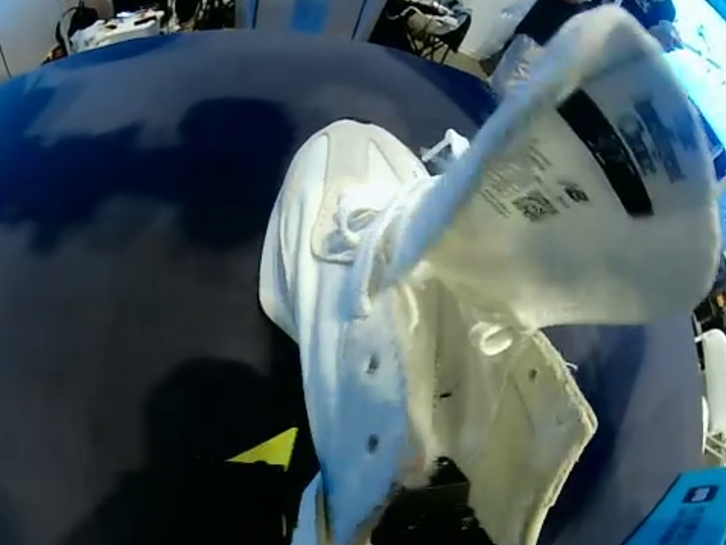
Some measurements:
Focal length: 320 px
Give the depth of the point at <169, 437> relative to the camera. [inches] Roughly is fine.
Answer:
around 5in
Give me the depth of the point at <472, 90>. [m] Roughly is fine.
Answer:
around 0.37m
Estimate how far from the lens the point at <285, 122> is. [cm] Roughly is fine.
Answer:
around 24cm
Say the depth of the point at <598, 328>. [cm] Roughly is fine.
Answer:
around 25cm
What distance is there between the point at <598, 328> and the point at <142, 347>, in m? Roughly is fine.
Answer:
around 0.37m
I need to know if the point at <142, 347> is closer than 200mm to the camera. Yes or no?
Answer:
yes
